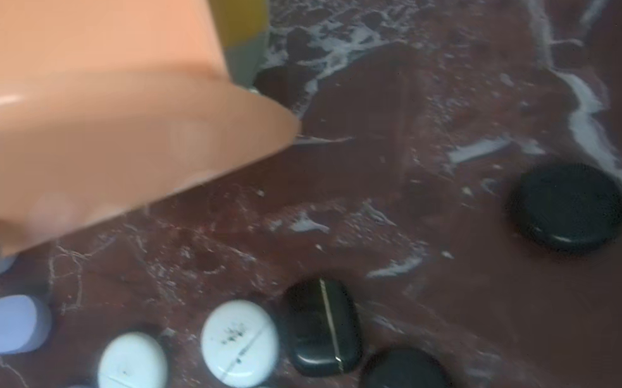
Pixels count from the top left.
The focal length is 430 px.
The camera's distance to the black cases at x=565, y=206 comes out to 11 inches.
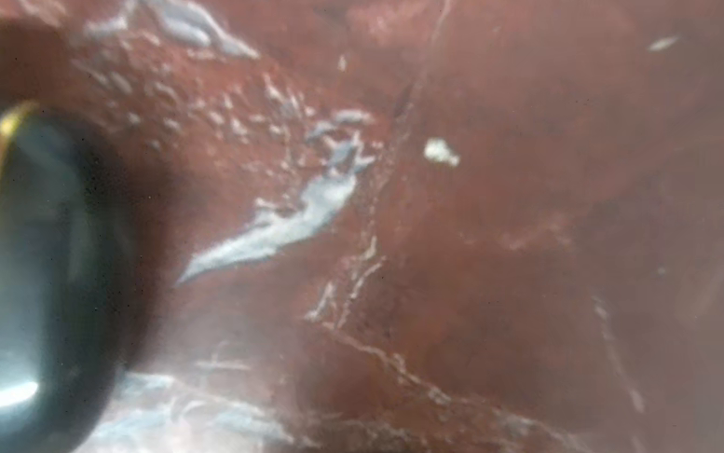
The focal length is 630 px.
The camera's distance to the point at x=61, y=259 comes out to 3 inches.
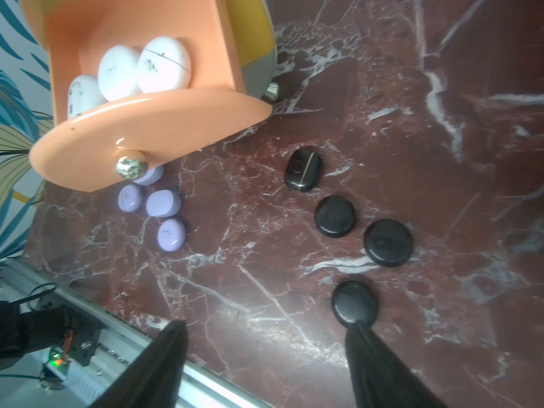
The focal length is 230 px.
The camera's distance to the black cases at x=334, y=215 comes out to 11 inches.
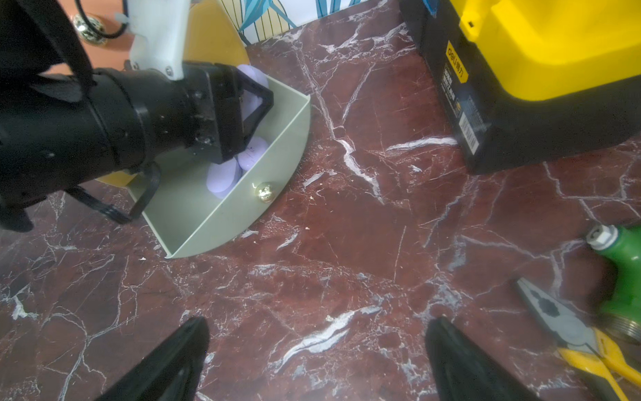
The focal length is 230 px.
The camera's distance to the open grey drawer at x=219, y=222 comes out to 10 inches.
